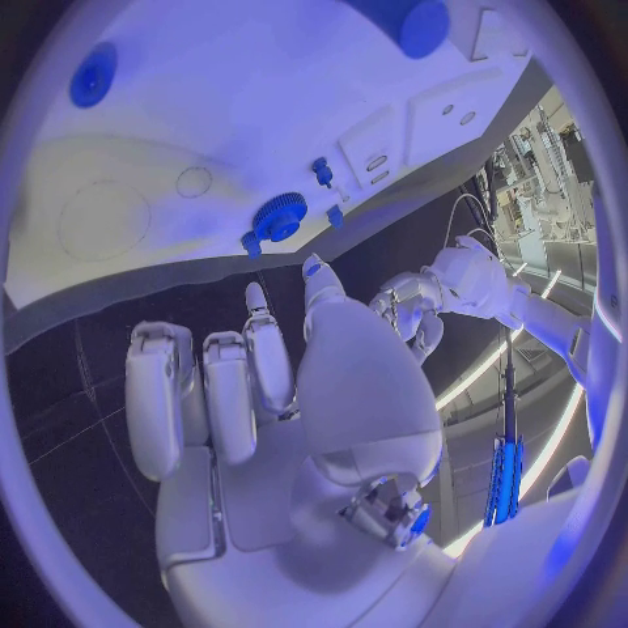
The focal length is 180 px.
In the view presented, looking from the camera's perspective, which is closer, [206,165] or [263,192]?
[206,165]

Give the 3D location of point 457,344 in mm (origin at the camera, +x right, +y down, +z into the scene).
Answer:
(1079, 179, 1003)

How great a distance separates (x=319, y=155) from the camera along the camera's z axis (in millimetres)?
122

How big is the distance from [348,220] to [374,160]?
189 millimetres

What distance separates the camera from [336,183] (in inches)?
6.97

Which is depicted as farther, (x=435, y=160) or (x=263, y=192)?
(x=435, y=160)

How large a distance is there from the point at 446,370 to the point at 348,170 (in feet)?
4.561

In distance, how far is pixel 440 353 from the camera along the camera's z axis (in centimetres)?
102.0

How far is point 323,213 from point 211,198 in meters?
0.176

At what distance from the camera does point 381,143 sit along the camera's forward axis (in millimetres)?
123

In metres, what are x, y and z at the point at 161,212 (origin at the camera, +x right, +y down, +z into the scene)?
(-0.099, -0.055, 0.086)

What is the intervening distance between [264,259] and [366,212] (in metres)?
0.223

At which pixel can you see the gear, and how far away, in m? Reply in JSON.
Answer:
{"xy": [278, 216], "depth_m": 0.160}

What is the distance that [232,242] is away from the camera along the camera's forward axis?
0.185 m

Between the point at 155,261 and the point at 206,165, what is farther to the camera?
the point at 155,261

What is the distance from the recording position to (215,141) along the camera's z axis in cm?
6.1

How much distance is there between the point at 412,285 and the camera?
8.90 inches

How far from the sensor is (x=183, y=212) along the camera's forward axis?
3.97 inches
